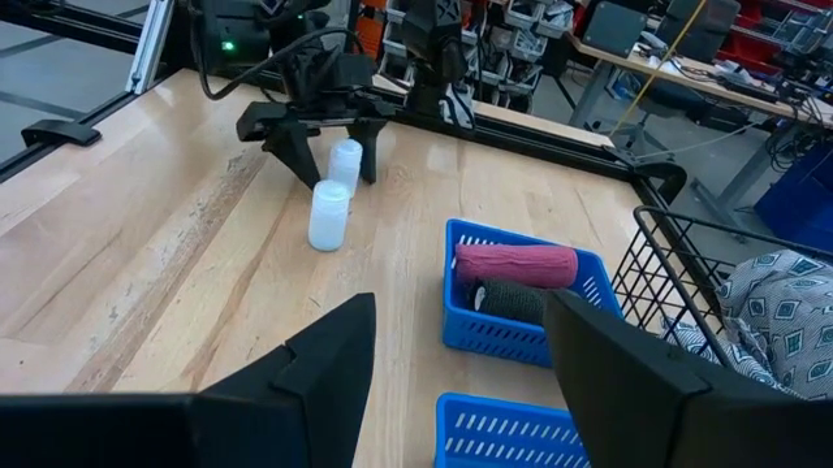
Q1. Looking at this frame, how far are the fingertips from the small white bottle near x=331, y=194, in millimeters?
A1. About 291 millimeters straight-line.

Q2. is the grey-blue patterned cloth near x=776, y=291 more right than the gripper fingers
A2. yep

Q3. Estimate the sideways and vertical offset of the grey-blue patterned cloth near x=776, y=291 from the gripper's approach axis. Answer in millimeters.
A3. Move 283 millimeters to the right and 108 millimeters down.

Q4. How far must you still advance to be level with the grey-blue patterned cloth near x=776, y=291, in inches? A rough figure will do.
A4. Estimated 8 inches.

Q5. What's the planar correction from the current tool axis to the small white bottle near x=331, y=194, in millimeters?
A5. The in-plane displacement from the gripper axis to the small white bottle near x=331, y=194 amounts to 93 millimeters to the left and 42 millimeters down.

